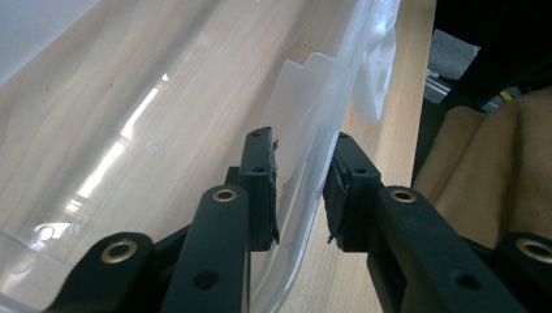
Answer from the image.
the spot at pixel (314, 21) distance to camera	26 centimetres
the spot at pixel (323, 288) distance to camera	16 centimetres
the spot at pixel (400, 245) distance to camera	6 centimetres
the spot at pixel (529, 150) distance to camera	22 centimetres
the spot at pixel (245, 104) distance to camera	20 centimetres
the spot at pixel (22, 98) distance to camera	16 centimetres
